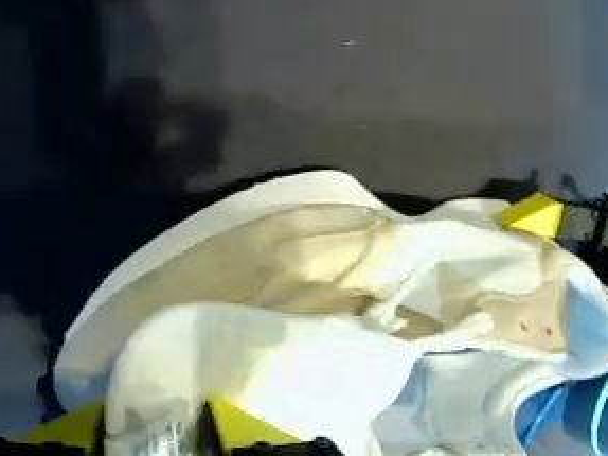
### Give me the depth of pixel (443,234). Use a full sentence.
The distance between the lens and pixel (443,234) is 19.4 centimetres.

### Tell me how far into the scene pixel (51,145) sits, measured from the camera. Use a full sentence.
The camera is separated from pixel (51,145) by 12.9 centimetres.

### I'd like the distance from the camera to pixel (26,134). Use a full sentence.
Relative to the camera, pixel (26,134) sits at a depth of 12.3 centimetres.

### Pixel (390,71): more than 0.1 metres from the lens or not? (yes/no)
Yes

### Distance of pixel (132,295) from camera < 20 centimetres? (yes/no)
Yes

